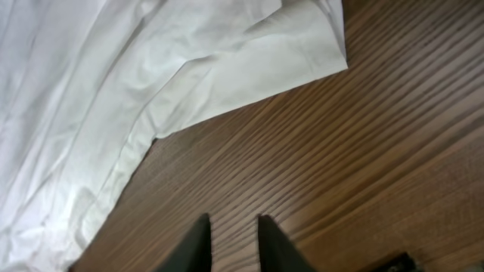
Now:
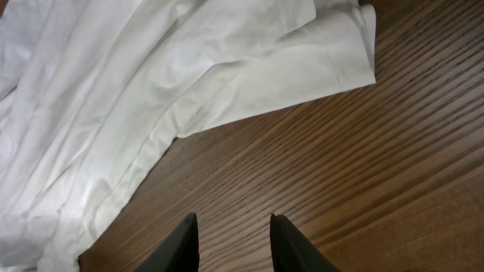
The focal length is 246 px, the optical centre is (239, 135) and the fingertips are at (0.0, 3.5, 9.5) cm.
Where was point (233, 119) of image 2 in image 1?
[211, 115]
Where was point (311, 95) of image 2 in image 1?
[286, 85]
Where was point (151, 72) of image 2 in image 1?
[122, 73]
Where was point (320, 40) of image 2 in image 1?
[288, 29]
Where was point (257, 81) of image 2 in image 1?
[231, 75]
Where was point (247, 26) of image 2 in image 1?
[214, 20]
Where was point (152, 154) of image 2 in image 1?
[132, 157]
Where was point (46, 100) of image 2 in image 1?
[16, 110]
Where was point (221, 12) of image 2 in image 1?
[187, 7]
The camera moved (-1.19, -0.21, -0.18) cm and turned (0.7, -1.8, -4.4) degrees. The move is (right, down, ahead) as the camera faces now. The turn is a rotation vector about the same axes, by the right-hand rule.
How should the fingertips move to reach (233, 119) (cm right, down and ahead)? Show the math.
In image 1: (211, 115)
Lens distortion: small
With the camera's turn undone = (211, 115) rotated by (-0.7, 1.8, 4.4) degrees = (220, 116)
Shift in x = 220 - 233 = -13 px
Pixels from centre = 220 - 239 = -19 px
Depth = (focal length * move right - pixels from centre * move ahead) / shift = (246 * (-1.19) - (-19) * (-0.18)) / (-13) = (-292.74 - 3.42) / (-13) = -296.16 / (-13) = 22.8 cm
Right of the camera = (x - centre x) * depth / focal length = (233 - 239) * 22.8 / 246 = -0.6 cm
Down from the camera = (y - centre y) * depth / focal length = (119 - 135) * 22.8 / 246 = -1.5 cm
Offset = (right, down, depth) - fingertips = (-0.6, -1.5, 22.8) - (0.0, 3.5, 9.5) = (-0.6, -5.0, 13.3) cm
Between the fingers? no
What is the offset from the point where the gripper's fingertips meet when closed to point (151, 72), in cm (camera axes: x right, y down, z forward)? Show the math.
In image 1: (122, 73)
Lens distortion: small, but the parallax is too slight for a reliable depth
Estimated depth: about 22.1 cm
Right of the camera = (x - centre x) * depth / focal length = (151 - 239) * 22.1 / 246 = -7.9 cm
Down from the camera = (y - centre y) * depth / focal length = (72 - 135) * 22.1 / 246 = -5.7 cm
Offset = (right, down, depth) - fingertips = (-7.9, -5.7, 22.1) - (0.0, 3.5, 9.5) = (-7.9, -9.2, 12.6) cm
Between the fingers? no
